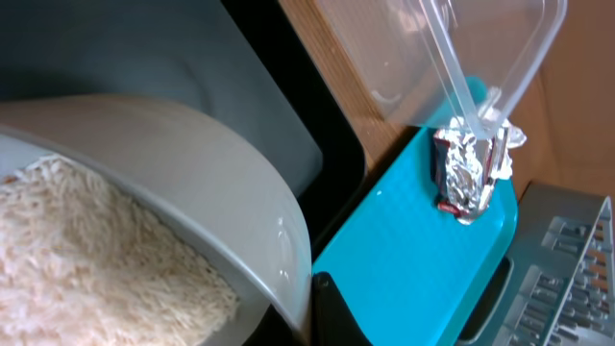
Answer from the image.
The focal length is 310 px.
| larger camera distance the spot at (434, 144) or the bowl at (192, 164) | the spot at (434, 144) |
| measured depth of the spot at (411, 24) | 19 centimetres |
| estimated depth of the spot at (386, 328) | 35 centimetres |
